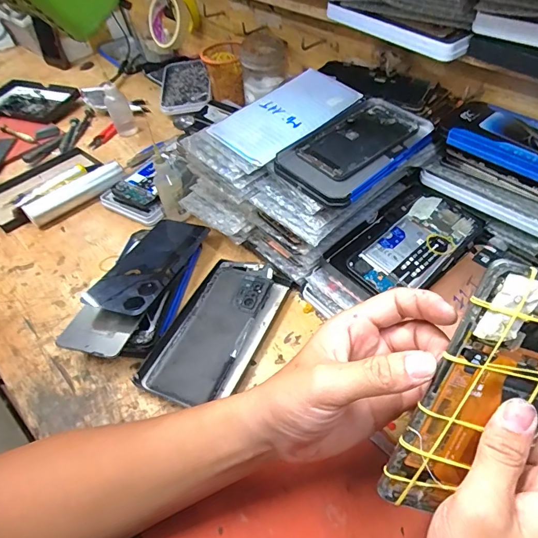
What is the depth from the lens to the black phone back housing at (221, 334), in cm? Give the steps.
Opposite edges: (267, 265), (171, 401)
True span parallel to the image plane ≈ 18.4 cm
Span in the image = √((267 − 171)² + (401 − 265)²) = 166 px
Focal length ≈ 400 px
Distance = focal length × true span / span in the image = 400 × 18.4 / 166 = 44.3 cm
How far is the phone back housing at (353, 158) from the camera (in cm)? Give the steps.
Opposite edges: (300, 188), (415, 114)
True span parallel to the image plane ≈ 14.9 cm
Span in the image = √((415 − 300)² + (188 − 114)²) = 137 px
Distance = focal length × true span / span in the image = 400 × 14.9 / 137 = 43.5 cm
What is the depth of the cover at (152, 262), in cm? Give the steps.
Opposite edges: (105, 310), (193, 224)
True span parallel to the image plane ≈ 14.7 cm
Span in the image = √((193 − 105)² + (310 − 224)²) = 123 px
Distance = focal length × true span / span in the image = 400 × 14.7 / 123 = 47.8 cm
